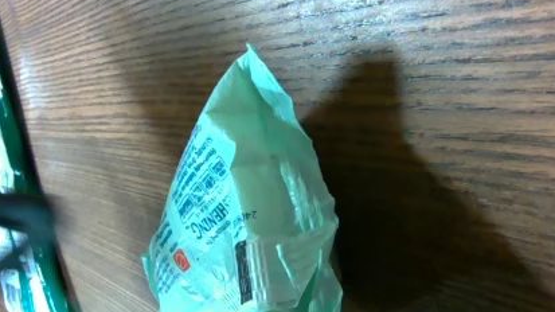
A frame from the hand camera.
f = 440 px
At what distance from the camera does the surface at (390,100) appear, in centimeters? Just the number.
9.0
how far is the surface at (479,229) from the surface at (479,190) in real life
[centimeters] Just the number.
0.8
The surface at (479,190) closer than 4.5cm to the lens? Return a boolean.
False
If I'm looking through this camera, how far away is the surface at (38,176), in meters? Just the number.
0.283
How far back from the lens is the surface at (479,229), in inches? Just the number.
3.2
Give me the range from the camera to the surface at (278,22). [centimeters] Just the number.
10.7
